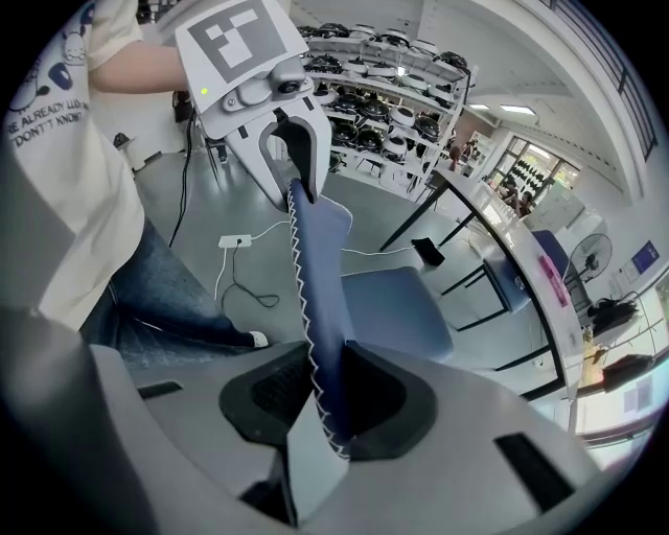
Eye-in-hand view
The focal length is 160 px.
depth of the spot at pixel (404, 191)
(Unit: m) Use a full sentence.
The distance between the lens and the spot at pixel (404, 191) is 2.42 m.

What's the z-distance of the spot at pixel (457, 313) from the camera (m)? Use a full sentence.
In this image, the depth of the spot at pixel (457, 313) is roughly 1.06 m.

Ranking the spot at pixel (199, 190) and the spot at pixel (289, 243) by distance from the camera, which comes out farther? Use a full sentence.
In this photo, of the spot at pixel (199, 190) and the spot at pixel (289, 243), the more distant one is the spot at pixel (199, 190).

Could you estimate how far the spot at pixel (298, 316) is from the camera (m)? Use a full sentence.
From the lens, the spot at pixel (298, 316) is about 0.93 m away.

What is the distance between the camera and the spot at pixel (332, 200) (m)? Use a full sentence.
The image puts the spot at pixel (332, 200) at a depth of 1.67 m.

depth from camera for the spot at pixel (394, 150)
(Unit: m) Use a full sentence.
The scene depth at the spot at pixel (394, 150) is 1.60 m.

